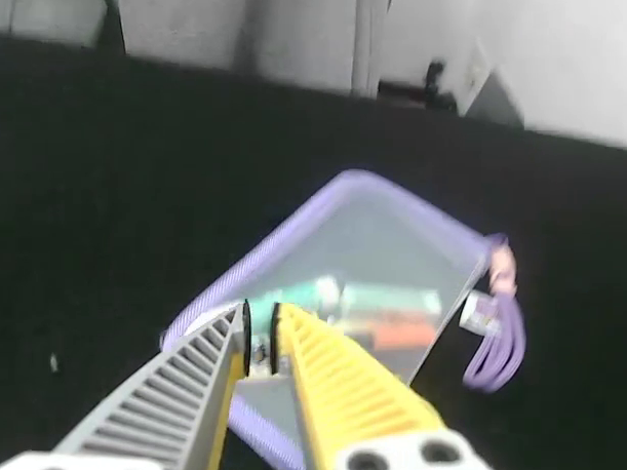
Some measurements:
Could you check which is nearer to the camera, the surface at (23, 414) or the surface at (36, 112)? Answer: surface at (23, 414)
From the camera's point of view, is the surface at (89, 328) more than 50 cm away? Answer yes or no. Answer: no
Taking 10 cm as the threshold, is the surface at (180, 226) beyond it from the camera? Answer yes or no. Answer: yes
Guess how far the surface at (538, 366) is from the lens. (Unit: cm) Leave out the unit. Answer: 25
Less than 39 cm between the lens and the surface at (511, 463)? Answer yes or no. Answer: yes
